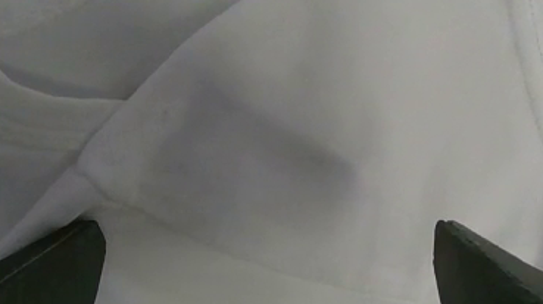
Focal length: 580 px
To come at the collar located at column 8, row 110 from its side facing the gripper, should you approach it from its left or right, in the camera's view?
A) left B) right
B)
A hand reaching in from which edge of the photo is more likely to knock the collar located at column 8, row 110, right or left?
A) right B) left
B)
